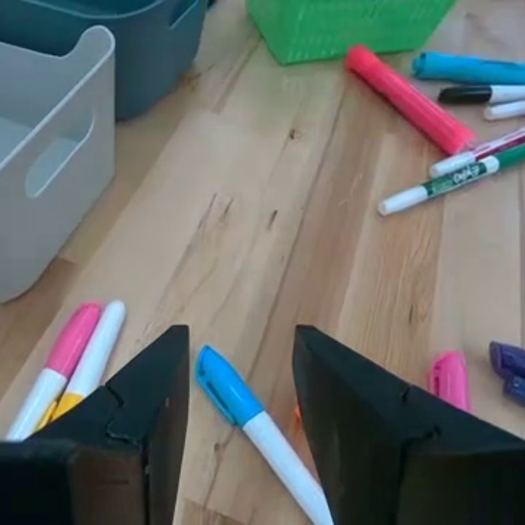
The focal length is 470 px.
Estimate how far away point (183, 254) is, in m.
0.259
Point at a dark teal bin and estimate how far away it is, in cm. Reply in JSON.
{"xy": [155, 26], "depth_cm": 26.5}
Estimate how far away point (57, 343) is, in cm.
21.9
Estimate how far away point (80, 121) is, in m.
0.225
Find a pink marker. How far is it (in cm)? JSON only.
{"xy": [449, 369], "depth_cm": 21.4}
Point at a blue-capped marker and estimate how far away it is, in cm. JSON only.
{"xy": [219, 379], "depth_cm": 20.7}
